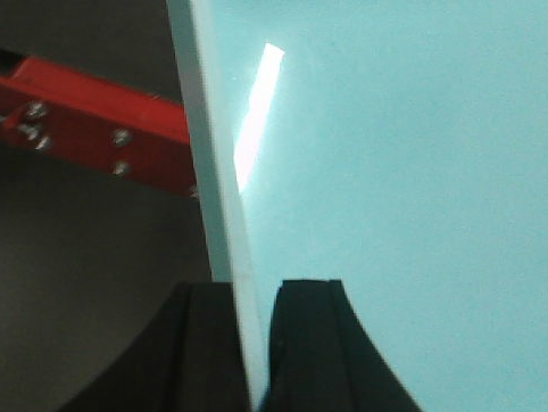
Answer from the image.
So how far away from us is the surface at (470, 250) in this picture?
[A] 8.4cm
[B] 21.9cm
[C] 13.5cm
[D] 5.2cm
[B]
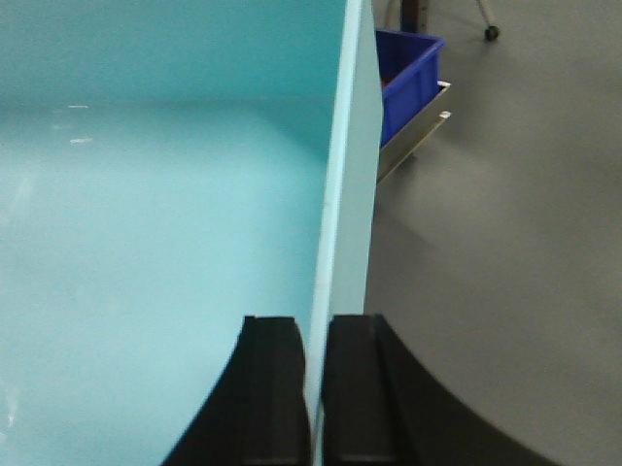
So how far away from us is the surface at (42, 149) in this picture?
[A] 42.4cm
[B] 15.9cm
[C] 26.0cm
[C]
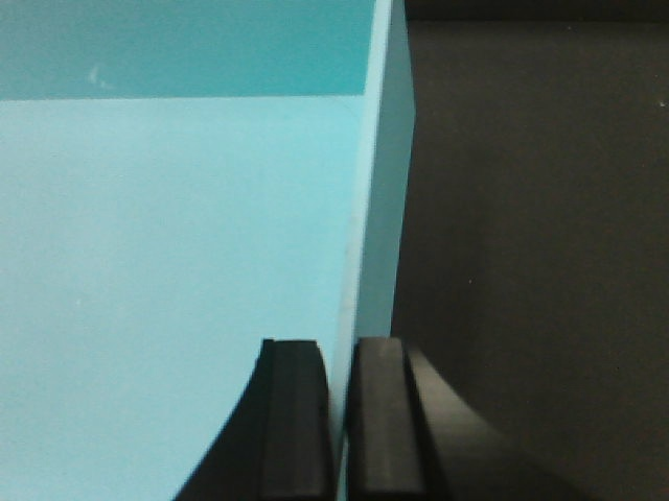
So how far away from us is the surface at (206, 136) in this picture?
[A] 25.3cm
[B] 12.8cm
[A]
